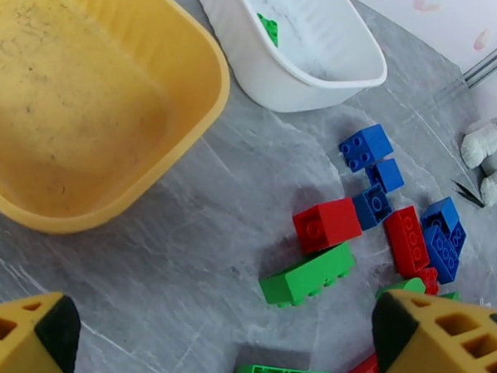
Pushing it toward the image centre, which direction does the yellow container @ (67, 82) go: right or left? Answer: right
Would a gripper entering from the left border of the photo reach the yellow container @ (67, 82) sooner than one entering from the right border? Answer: yes
